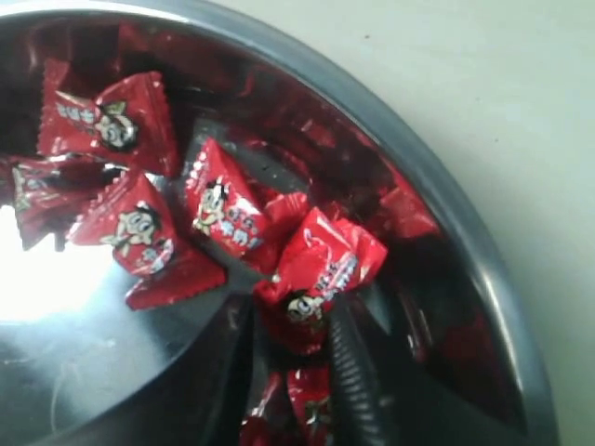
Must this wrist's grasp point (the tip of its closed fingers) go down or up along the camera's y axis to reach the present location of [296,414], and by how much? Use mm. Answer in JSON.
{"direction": "down", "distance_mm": 22}

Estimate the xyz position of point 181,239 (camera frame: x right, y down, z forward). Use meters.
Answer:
(-0.033, 0.010, 0.130)

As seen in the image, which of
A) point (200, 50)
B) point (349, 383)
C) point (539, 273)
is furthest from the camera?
point (539, 273)

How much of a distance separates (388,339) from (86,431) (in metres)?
0.056

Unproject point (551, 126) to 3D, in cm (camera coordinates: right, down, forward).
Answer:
(7.7, -2.3, 13.9)

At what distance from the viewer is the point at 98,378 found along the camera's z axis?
142 millimetres

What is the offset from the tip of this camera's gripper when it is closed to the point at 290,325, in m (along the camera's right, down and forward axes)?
(-0.001, 0.000, 0.000)

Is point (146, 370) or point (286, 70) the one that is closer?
point (286, 70)

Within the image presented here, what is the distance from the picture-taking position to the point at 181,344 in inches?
5.54

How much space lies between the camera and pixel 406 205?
10.8 centimetres

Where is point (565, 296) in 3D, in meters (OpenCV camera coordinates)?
(0.079, 0.027, 0.135)

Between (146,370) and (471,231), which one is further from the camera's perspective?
(146,370)

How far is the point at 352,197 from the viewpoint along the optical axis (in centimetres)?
12.9

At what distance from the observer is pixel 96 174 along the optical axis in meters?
0.135

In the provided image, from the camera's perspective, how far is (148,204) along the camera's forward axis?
13.1 centimetres

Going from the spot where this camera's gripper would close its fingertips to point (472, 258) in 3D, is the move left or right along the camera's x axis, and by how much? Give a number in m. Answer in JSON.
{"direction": "right", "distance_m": 0.038}

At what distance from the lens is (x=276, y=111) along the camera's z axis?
12.3 centimetres

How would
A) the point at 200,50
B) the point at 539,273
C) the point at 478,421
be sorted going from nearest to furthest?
the point at 478,421 < the point at 200,50 < the point at 539,273

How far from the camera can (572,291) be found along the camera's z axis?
13.5 cm

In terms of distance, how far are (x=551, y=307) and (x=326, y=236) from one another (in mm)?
74

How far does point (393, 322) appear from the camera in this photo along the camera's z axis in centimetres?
12.8

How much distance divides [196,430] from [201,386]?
13 millimetres

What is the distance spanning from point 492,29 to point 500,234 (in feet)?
0.208

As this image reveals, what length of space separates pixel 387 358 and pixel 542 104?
9.9 centimetres

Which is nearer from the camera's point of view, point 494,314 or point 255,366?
point 494,314

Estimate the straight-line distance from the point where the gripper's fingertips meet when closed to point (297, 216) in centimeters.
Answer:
2.9

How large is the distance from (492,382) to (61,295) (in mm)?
125
